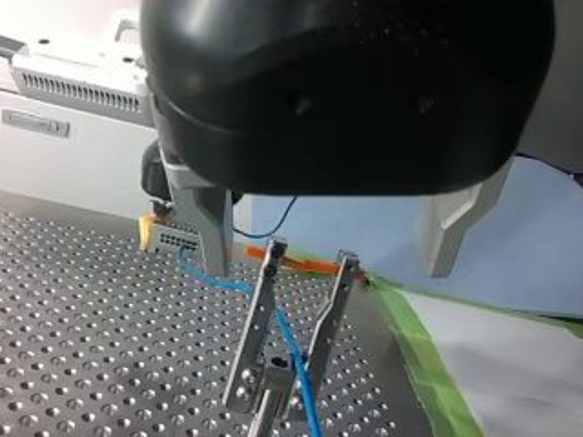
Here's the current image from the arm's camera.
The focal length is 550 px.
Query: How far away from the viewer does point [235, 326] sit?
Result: 46.4 cm
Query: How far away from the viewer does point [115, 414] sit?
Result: 32.4 cm
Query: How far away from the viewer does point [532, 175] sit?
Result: 109.1 cm
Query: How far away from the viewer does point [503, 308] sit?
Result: 72.9 cm
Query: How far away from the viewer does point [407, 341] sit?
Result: 53.1 cm
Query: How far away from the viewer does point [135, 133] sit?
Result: 104.9 cm
